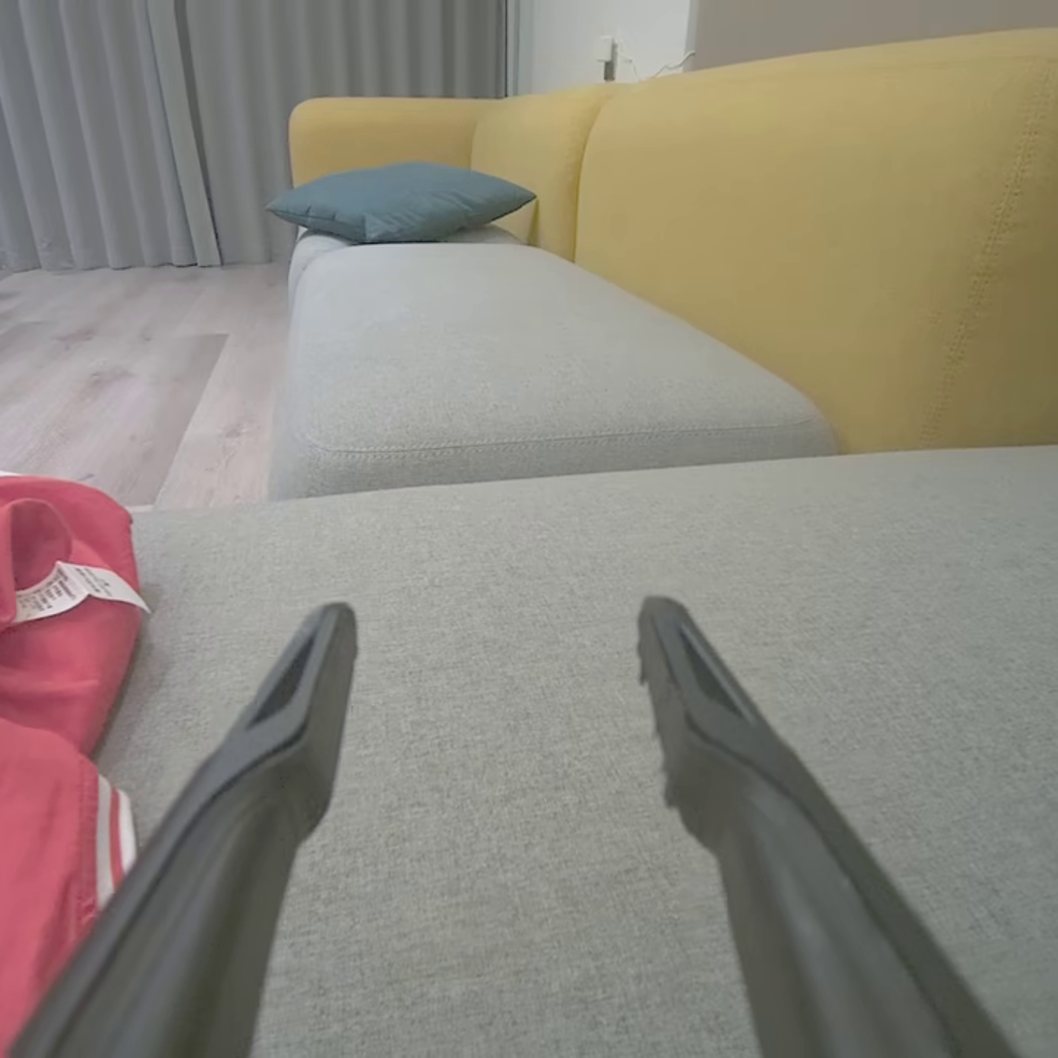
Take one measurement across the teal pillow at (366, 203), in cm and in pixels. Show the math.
True span ≈ 65.3 cm
Endpoints: (269, 206), (533, 198)
Span in the image = √((533 - 269)² + (206 - 198)²) = 264 px
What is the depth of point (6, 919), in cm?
18.6
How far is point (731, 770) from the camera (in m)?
0.08
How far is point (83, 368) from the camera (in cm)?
196.4
